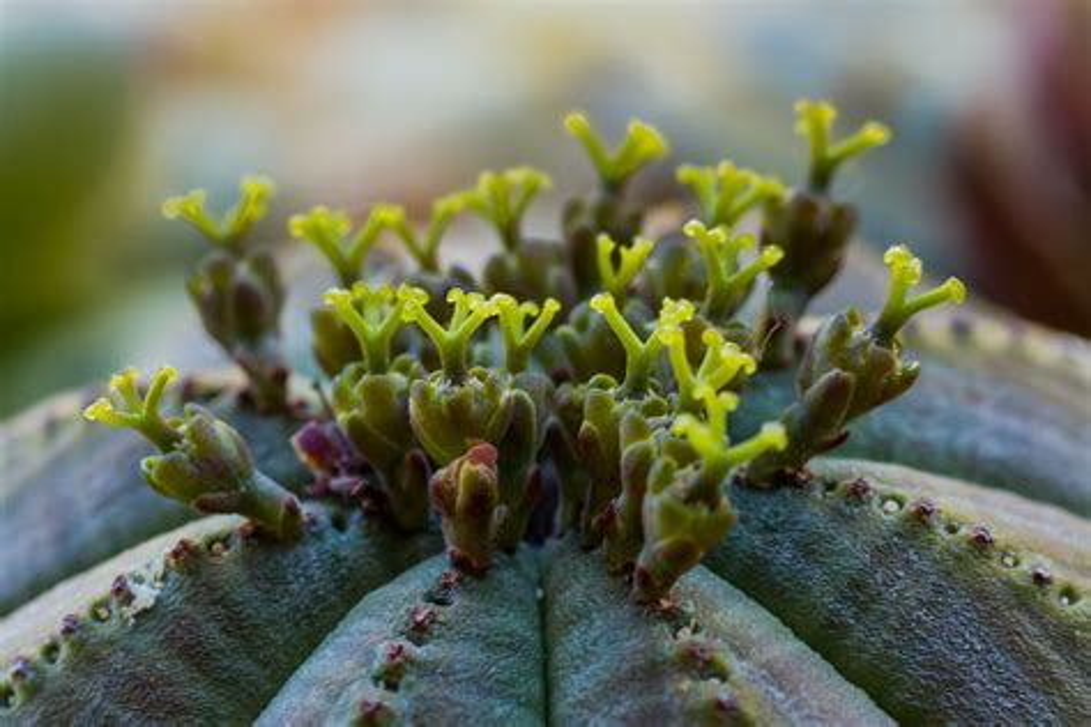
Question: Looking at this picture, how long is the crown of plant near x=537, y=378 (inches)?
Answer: approximately 1.0 inches

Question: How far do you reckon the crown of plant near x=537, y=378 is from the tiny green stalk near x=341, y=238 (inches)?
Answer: approximately 0.4 inches

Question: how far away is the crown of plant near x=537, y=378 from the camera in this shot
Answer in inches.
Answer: approximately 2.8 inches

